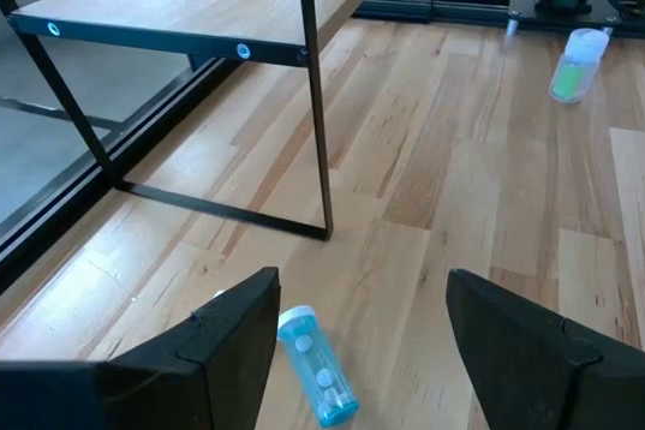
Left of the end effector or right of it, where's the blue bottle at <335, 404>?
left

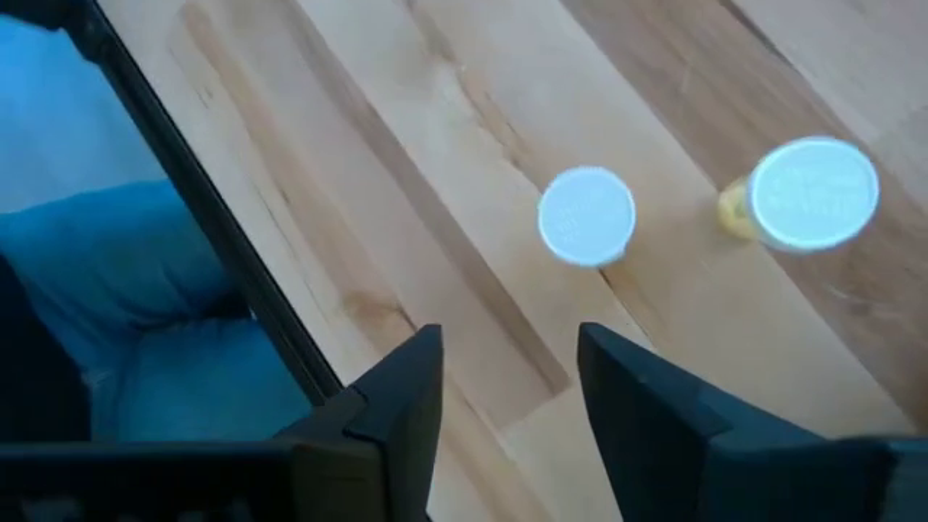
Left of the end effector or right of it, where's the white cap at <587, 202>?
right

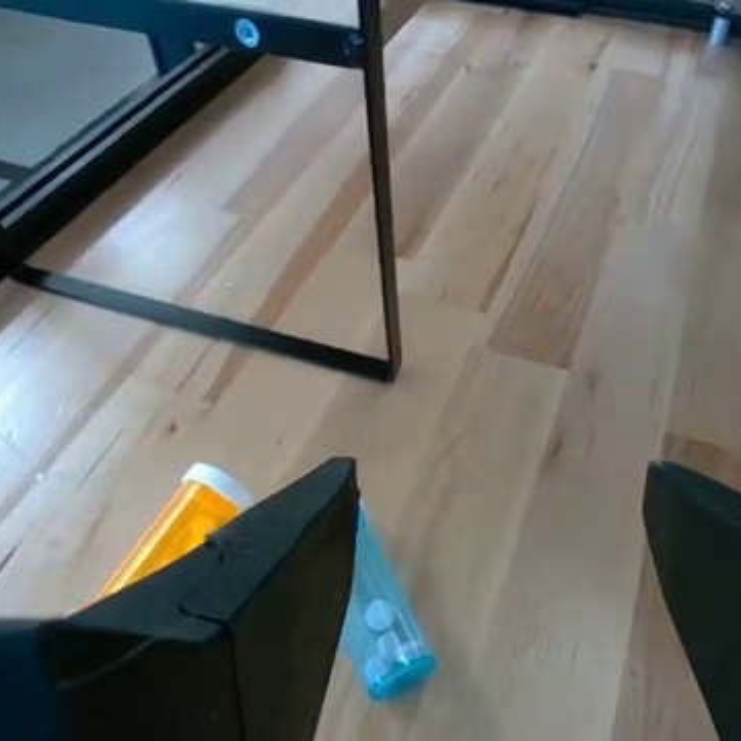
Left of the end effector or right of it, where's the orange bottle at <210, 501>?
left

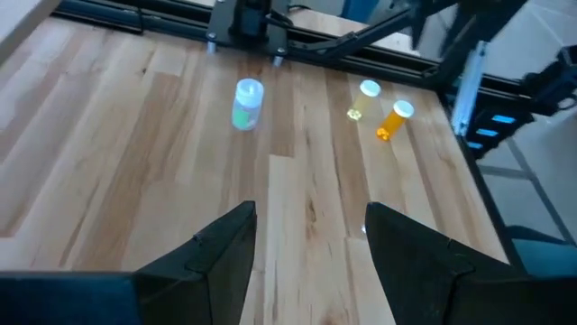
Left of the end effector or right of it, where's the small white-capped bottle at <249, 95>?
left

